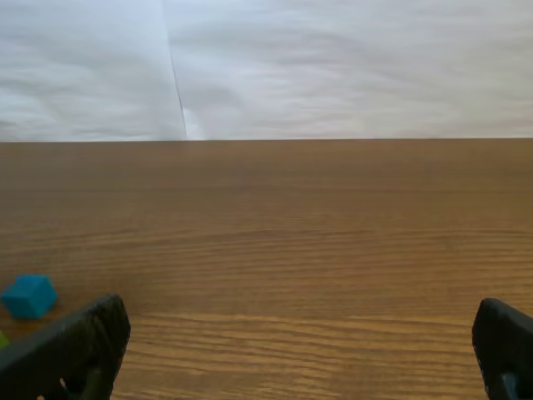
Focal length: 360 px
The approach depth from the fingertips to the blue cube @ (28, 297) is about 6.1 inches.
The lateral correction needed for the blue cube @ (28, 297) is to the left.
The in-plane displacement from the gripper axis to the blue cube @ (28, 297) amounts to 9.2 inches left and 5.6 inches down.
